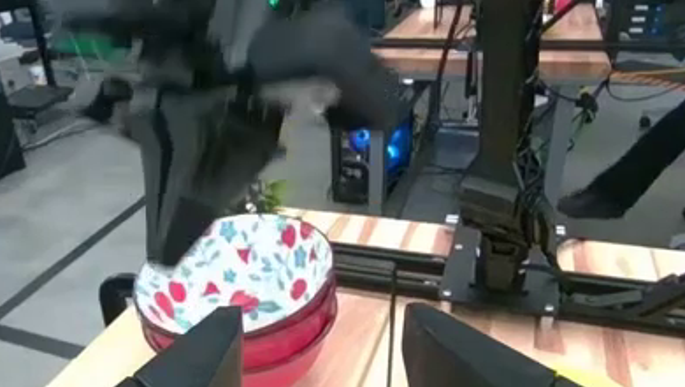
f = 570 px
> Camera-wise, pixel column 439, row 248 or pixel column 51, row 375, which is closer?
pixel column 439, row 248
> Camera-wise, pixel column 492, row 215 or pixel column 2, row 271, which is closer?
pixel column 492, row 215
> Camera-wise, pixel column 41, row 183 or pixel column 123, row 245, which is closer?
pixel column 123, row 245
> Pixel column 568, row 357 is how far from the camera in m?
0.60
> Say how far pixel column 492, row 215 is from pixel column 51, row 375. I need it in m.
1.64
